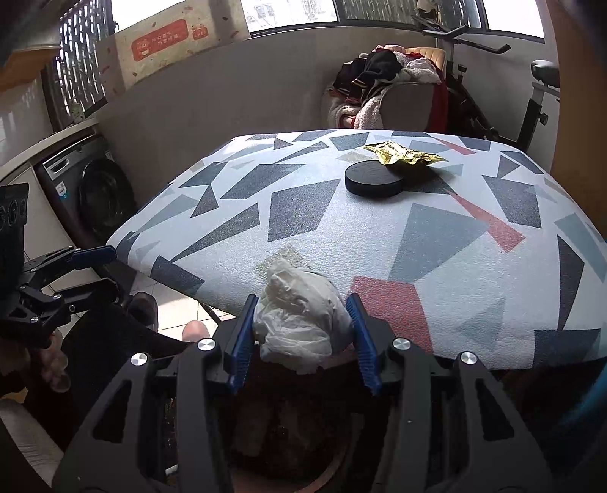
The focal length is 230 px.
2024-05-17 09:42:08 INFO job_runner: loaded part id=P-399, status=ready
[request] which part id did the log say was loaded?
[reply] The log says part P-399 was loaded.
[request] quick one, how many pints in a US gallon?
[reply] 8 pints
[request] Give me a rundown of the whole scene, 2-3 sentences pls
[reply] A gripper with blue-lined jaws is at a crumpled white wad near the edge of a table with a geometric-patterned cover. A black round object and a crumpled gold wrapper sit further back on the table. Behind it are a front-loading washing machine, a pile of clothes or fabric, and an exercise bike under some windows.
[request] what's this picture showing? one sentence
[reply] A wrist or hand-held gripper view of a crumpled white wad between the jaws, in front of a patterned table in a home room.
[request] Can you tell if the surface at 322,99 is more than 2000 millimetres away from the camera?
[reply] No.
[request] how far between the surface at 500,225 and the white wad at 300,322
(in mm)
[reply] 277 millimetres.
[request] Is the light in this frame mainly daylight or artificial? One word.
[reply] Daylight
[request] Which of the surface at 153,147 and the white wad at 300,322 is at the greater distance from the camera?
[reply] The surface at 153,147.
